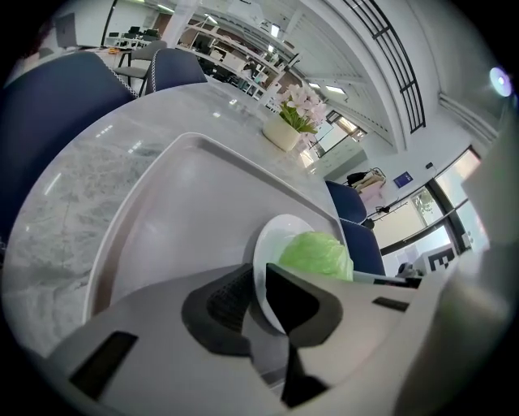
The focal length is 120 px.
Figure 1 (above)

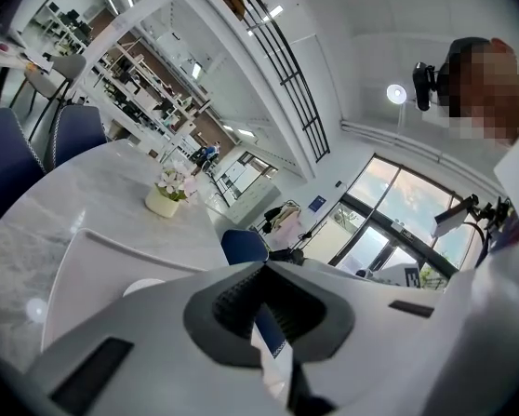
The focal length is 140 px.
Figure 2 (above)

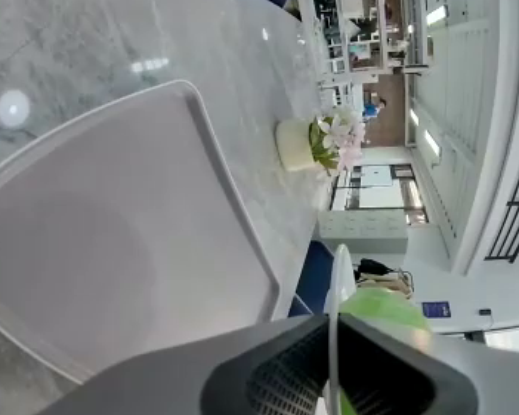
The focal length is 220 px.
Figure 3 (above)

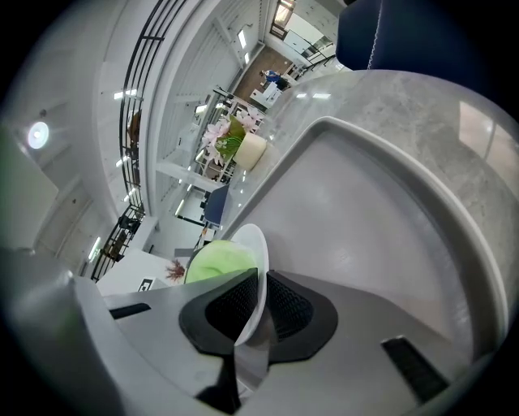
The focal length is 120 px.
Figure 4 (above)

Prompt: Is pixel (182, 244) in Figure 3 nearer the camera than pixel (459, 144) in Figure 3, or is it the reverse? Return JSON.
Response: {"estimate": "pixel (182, 244) in Figure 3"}

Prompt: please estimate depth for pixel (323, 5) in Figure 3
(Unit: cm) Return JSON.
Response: {"estimate_cm": 280.8}

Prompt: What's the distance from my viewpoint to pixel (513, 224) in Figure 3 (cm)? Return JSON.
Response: {"estimate_cm": 207.5}

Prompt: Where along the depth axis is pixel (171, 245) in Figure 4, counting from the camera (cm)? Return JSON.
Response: {"estimate_cm": 426.3}

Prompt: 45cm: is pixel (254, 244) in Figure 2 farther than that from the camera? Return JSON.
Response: {"estimate": true}

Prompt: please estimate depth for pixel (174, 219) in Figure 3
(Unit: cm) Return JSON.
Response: {"estimate_cm": 25.9}

